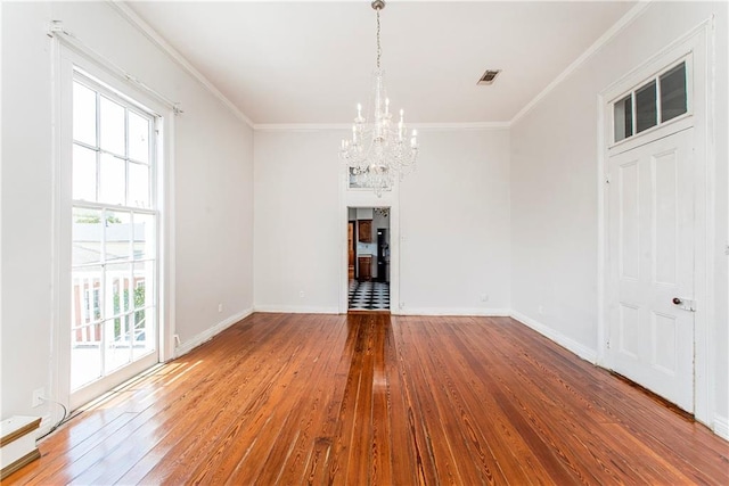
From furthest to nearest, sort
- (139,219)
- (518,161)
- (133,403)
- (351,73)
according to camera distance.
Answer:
1. (518,161)
2. (351,73)
3. (139,219)
4. (133,403)

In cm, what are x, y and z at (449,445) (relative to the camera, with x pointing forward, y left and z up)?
(194, -52, -125)

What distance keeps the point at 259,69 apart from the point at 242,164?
5.74 ft

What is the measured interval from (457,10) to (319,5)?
3.86 feet

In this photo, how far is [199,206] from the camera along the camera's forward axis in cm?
388

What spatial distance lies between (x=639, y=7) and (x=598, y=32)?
378 mm

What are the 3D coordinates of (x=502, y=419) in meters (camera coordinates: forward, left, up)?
(2.24, -0.98, -1.25)

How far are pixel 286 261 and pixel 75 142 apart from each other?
349 cm

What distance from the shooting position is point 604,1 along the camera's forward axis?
262 centimetres

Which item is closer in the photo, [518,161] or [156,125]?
[156,125]

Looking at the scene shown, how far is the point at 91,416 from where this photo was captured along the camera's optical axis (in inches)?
89.6

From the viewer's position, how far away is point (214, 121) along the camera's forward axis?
4.23 m

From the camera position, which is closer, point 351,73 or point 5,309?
point 5,309

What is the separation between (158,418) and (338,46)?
3594 millimetres

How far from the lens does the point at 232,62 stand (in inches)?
139

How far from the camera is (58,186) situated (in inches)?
85.2

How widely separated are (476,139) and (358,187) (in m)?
2.19

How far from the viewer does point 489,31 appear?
9.80ft

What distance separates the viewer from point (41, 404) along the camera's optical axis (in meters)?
2.05

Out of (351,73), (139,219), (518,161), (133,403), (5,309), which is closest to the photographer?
(5,309)

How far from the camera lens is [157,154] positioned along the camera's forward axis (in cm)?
322

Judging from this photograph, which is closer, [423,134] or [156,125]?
[156,125]

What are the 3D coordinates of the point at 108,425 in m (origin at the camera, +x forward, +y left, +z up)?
(2.16, 1.75, -1.25)
